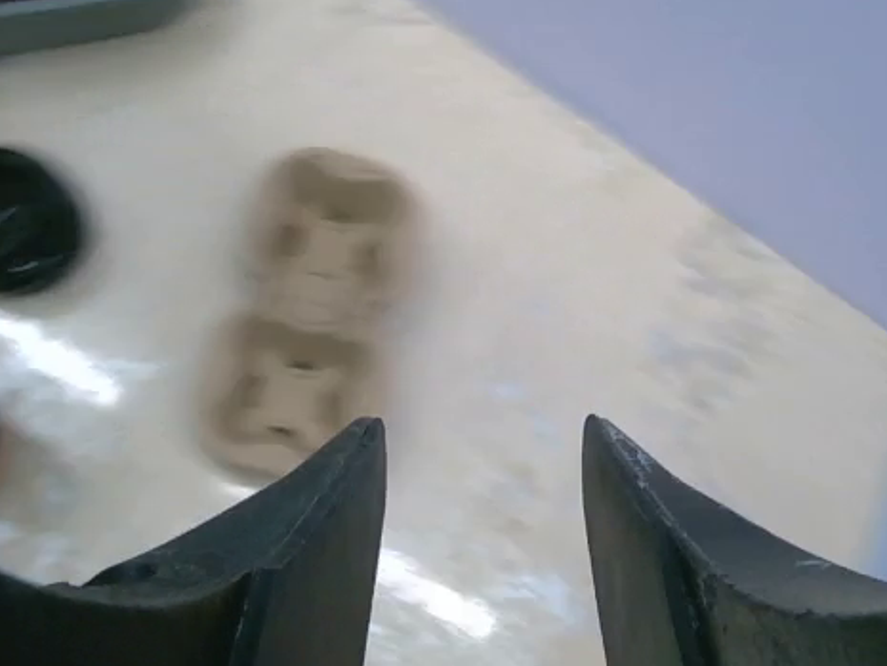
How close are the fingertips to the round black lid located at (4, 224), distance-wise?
43.9 centimeters
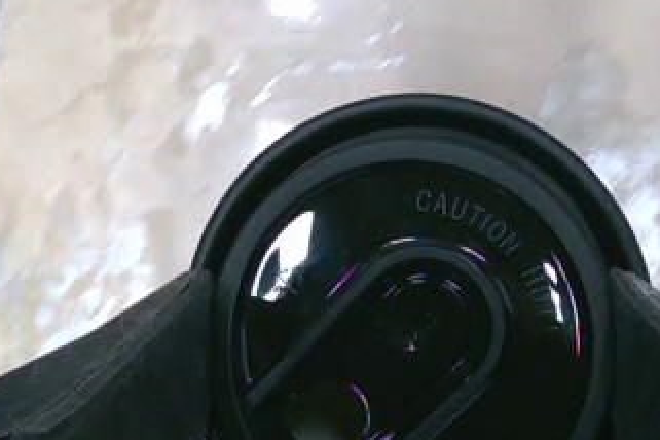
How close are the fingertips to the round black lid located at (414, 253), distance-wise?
1.5 centimeters
